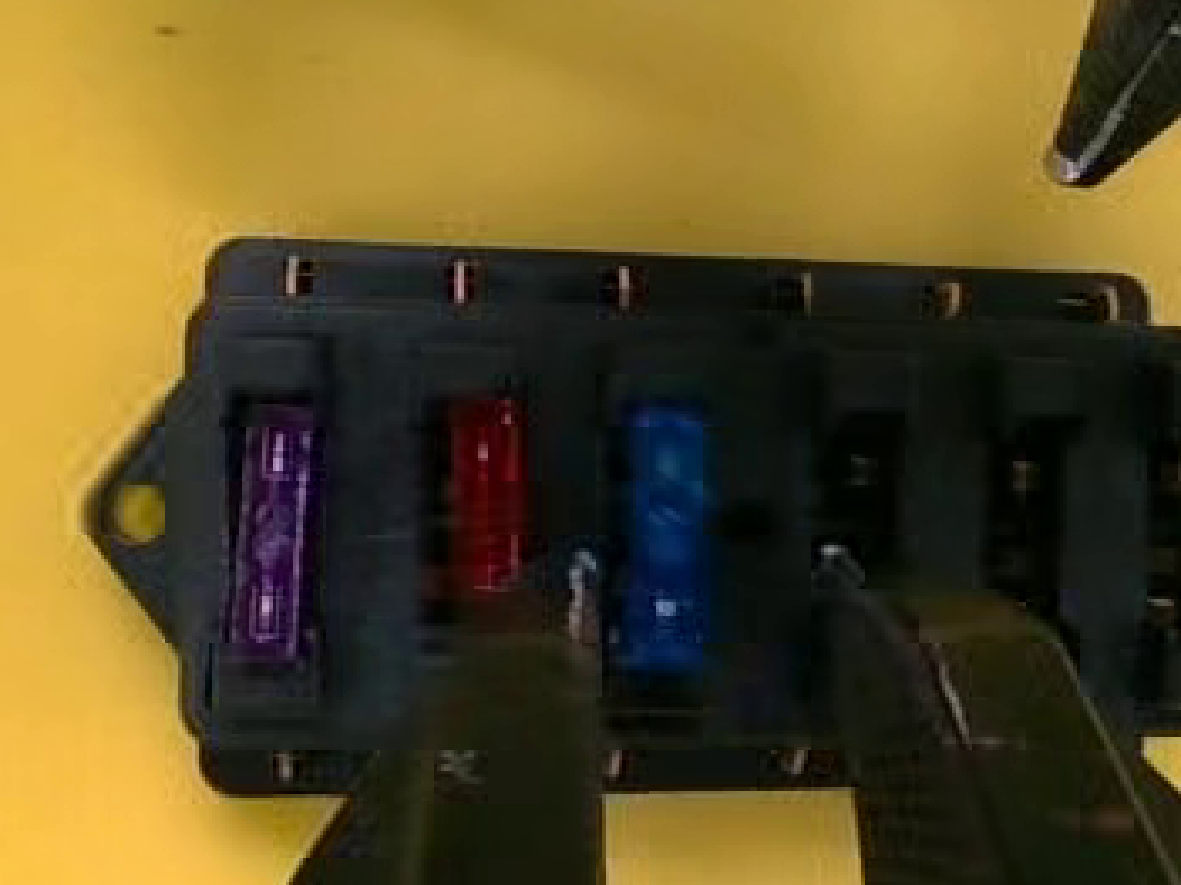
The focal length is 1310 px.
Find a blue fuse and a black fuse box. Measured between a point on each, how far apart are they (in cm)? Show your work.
Blue fuse: at (667, 432), depth ≈ 12.1 cm
Black fuse box: at (398, 429), depth ≈ 12.0 cm
Offset in the image plane ≈ 2.5 cm
Depth offset = 12.1 - 12.0 = 0.1 cm
Total distance = √(offset in the image plane² + depth offset²) = √(2.5² + 0.1²) = 2.5 cm
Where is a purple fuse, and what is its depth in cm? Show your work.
Location: (277, 482)
Edges: (265, 661), (278, 406)
Size in pixels = √((278 - 265)² + (661 - 406)²) = 255 px
True size ≈ 2.3 cm
Distance = focal length · true size / size in pixels = 1310 · 2.3 / 255 = 11.8 cm
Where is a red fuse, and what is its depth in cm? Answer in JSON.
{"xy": [486, 506], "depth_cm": 12.0}
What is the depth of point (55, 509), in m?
0.128
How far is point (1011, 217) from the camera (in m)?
0.146
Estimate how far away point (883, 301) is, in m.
0.132
